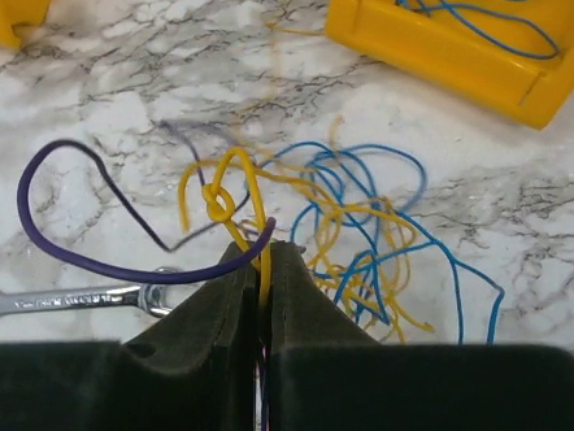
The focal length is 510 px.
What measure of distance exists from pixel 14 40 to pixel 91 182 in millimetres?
97

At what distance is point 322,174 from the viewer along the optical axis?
0.285 meters

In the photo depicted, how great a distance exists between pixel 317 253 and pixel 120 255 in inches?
4.67

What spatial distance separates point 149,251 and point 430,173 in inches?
6.53

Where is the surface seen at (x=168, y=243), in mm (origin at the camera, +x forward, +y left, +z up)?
(299, 69, -16)

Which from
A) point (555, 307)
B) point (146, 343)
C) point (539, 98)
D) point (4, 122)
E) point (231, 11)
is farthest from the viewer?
point (4, 122)

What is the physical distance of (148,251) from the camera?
301 millimetres

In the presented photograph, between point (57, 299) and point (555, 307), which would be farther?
point (57, 299)

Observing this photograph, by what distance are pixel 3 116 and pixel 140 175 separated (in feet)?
0.362

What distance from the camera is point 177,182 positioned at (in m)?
0.302

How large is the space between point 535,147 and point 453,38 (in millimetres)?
77

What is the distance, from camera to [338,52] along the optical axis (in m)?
0.289

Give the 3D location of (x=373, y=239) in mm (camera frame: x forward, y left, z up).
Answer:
(275, -46, -13)

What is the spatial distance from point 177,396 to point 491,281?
0.245m

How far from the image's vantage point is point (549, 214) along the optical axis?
259 millimetres

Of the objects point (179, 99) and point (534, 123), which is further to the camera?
point (179, 99)

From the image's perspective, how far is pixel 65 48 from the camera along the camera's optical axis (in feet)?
1.071

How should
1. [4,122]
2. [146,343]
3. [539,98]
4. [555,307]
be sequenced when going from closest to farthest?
[146,343]
[539,98]
[555,307]
[4,122]

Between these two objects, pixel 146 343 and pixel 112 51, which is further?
pixel 112 51

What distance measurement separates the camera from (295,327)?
85 mm

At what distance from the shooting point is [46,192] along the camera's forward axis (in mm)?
319

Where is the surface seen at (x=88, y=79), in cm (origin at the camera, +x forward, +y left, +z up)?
(32.1, 12.7, 8.7)

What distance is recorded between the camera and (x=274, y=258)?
0.415 feet
